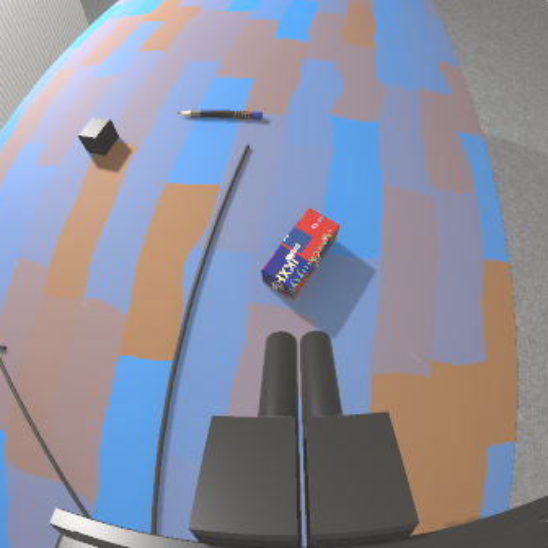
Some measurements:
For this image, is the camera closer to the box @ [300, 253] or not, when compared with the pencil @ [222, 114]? Yep.
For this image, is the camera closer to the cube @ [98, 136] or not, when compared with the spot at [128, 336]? Nope.
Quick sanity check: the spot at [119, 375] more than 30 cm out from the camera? Nope.
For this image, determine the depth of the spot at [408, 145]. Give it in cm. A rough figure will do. Around 30 cm.
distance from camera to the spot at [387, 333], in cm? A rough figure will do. Around 23 cm.
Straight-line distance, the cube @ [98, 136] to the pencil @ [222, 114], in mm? Around 126 mm.
